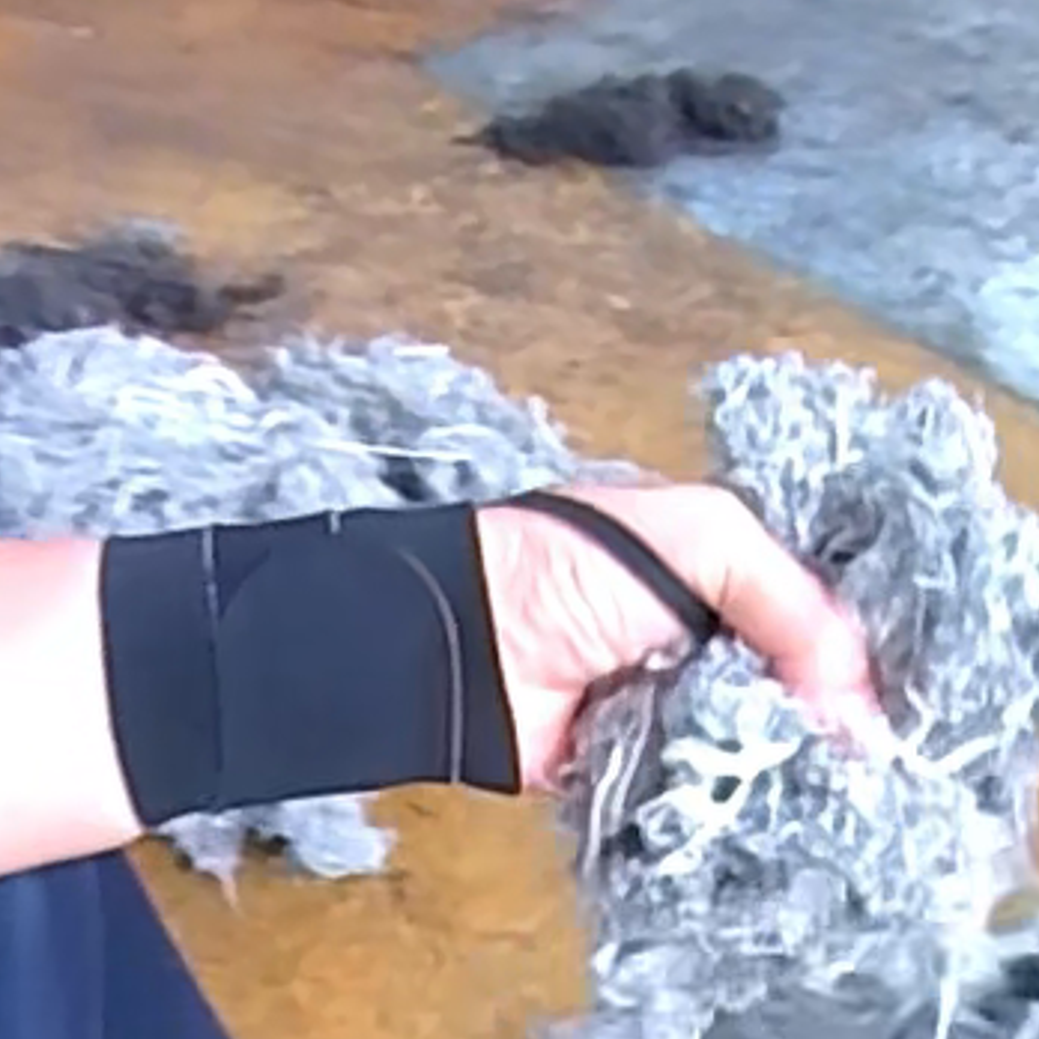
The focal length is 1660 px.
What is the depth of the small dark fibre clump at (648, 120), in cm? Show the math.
Opposite edges: (476, 138), (784, 107)
Actual size: about 29.5 cm
Size in the image = sqrt((784 - 476)^2 + (138 - 107)^2) = 310 px
Distance = focal length * actual size / size in the image = 1660 * 29.5 / 310 = 158.0 cm
